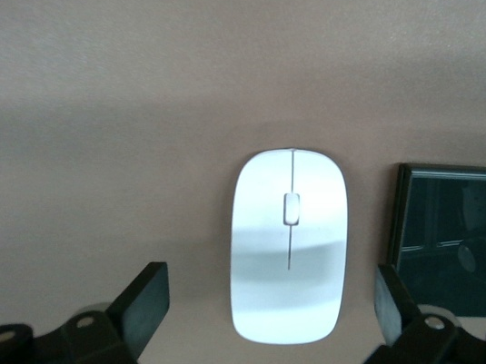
From the camera's viewpoint, should the white mouse at (x=289, y=246) be moved left or right to close the sideways gap to the black phone at (x=468, y=238)? Answer: Right.
Using pixel coordinates with the origin at the top-left corner, does the black phone at (x=468, y=238) have a smaller x value than the white mouse at (x=289, y=246)? Answer: No.
